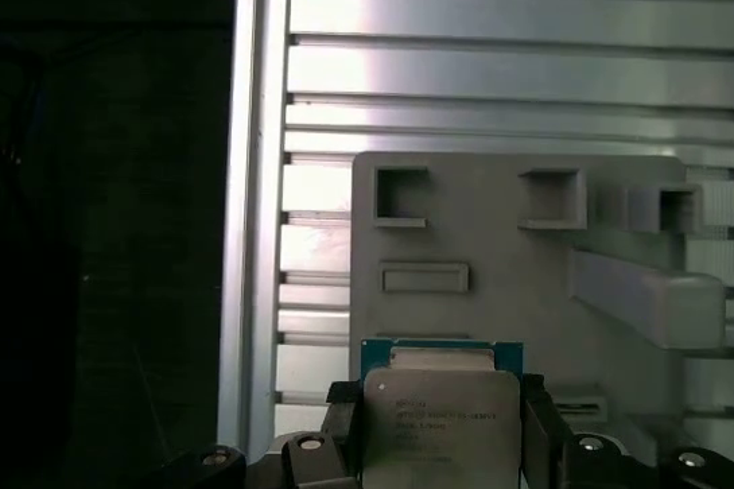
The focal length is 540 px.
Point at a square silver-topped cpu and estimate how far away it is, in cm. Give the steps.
Position in the image: (443, 426)
Edge pixels: (370, 438), (521, 440)
Size in pixels = √((521 - 370)² + (440 - 438)²) = 151 px
Real size ≈ 4.1 cm
Distance from the camera = focal length · real size / size in pixels = 540 · 4.1 / 151 = 14.7 cm
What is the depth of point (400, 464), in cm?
14.4
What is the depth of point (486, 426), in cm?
14.4
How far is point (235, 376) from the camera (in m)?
0.35
